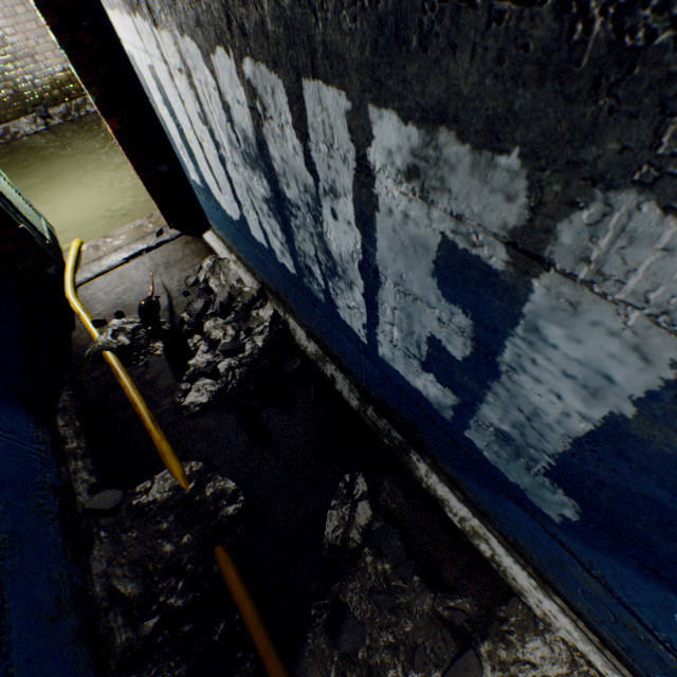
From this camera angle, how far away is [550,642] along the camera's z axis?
4.69 ft

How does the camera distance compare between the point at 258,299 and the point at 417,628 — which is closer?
the point at 417,628

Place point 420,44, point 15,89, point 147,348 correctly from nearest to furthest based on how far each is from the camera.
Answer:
point 420,44, point 147,348, point 15,89

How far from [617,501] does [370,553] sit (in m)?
1.22

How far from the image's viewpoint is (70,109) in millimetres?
6012

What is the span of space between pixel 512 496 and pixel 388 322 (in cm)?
79

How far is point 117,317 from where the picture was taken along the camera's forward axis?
2.77 metres

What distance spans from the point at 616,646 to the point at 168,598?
6.28ft

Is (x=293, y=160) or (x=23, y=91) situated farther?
(x=23, y=91)

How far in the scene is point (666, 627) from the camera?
0.93 metres

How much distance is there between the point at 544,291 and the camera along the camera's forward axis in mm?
650

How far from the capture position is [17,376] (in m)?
2.19

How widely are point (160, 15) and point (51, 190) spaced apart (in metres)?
5.72

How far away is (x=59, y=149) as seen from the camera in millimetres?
5879

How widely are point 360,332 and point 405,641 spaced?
4.40ft

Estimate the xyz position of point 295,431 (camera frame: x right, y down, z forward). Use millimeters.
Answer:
(-274, 592, 2166)

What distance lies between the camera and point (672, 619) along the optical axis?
0.89 metres

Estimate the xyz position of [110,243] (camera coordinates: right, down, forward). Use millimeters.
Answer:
(-2436, -1012, 3617)

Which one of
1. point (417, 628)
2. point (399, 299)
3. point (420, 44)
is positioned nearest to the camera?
point (420, 44)

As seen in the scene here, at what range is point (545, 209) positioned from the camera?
0.56 metres

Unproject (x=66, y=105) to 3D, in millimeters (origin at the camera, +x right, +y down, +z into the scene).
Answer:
(-4784, -4097, 5945)

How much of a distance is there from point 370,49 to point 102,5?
2543 mm

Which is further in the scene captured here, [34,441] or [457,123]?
[34,441]
